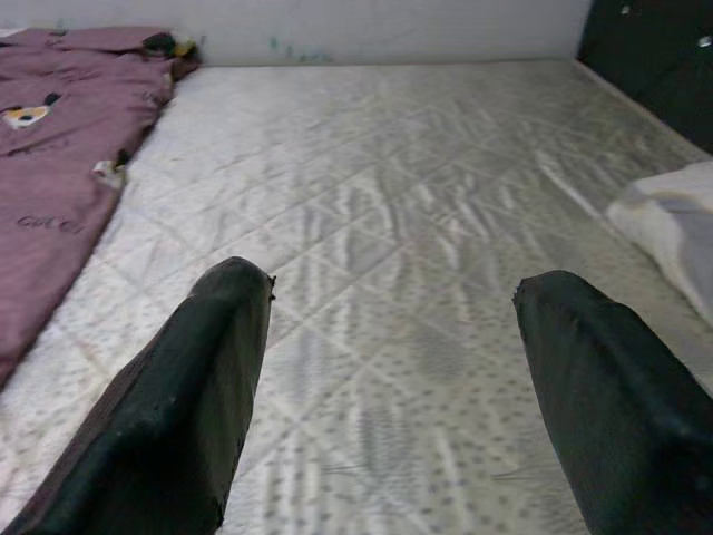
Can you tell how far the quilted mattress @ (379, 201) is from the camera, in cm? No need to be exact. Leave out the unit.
76
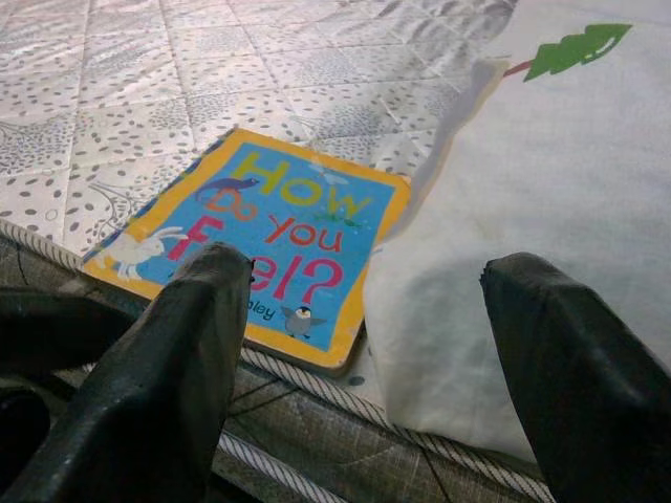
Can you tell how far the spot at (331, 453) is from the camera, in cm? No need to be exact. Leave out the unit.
22
